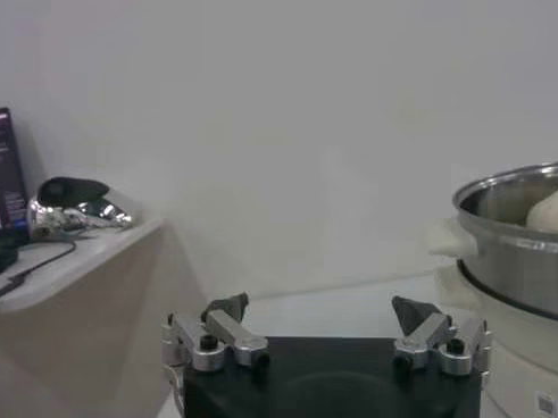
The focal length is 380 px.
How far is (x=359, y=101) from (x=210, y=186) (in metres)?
0.32

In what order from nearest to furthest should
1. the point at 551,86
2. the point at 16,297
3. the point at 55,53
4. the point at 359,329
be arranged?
1. the point at 16,297
2. the point at 359,329
3. the point at 551,86
4. the point at 55,53

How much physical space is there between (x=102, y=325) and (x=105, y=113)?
17.42 inches

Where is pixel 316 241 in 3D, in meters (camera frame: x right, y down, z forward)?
(0.073, 0.062, 0.717)

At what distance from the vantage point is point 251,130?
0.70 meters

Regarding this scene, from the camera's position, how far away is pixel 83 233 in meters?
0.69

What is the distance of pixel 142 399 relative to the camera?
0.84m

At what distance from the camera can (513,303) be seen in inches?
11.79

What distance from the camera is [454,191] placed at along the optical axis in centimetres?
66.4

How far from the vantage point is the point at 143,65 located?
28.00 inches

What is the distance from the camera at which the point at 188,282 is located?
30.53 inches

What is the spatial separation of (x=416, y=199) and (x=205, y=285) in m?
0.45

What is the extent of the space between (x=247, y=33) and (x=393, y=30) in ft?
0.84

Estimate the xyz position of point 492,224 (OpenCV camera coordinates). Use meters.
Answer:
(0.183, 0.013, 0.306)

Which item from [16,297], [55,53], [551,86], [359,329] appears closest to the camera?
[16,297]

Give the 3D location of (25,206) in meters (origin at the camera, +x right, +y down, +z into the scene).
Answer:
(-0.493, -0.005, 0.764)

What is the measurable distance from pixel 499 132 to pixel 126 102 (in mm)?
685

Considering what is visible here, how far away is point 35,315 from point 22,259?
0.30 meters

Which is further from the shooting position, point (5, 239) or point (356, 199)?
point (5, 239)

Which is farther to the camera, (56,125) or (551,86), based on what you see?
(56,125)

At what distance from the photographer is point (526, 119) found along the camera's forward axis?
0.63 m

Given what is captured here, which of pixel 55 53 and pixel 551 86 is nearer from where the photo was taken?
pixel 551 86

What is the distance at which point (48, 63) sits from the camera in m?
0.74
